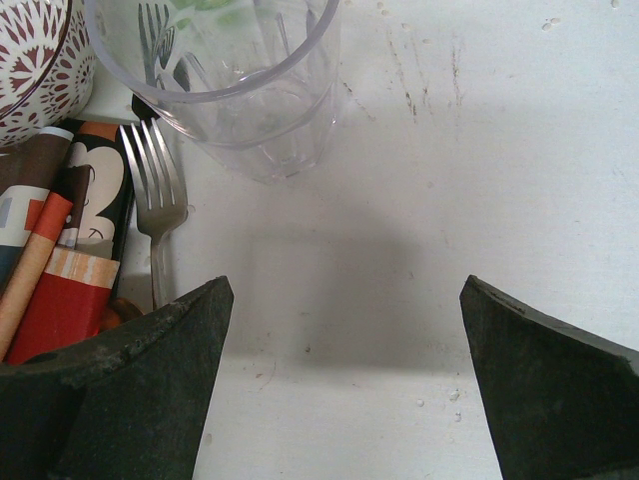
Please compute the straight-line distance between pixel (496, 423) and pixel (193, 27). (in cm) 19.1 centimeters
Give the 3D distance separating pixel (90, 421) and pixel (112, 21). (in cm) 12.6 centimeters
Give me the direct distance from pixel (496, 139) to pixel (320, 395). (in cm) 14.6 centimeters
